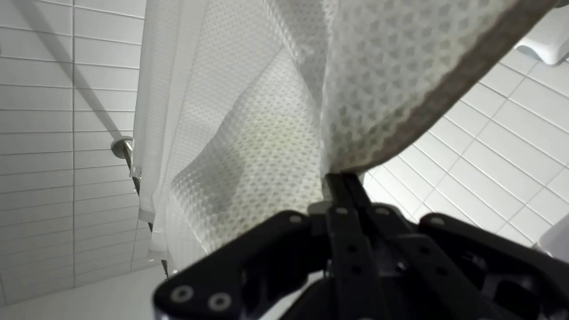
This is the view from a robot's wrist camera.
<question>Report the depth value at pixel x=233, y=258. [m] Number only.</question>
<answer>0.096</answer>
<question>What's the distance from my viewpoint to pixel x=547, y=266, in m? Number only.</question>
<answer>0.096</answer>
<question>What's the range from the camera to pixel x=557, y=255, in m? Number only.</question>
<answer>0.160</answer>
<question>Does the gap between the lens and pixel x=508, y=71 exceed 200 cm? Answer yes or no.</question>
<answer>No.</answer>
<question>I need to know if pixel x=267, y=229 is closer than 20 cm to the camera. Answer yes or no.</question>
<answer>Yes.</answer>
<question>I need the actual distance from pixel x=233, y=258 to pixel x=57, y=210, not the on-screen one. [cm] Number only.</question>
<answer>124.3</answer>
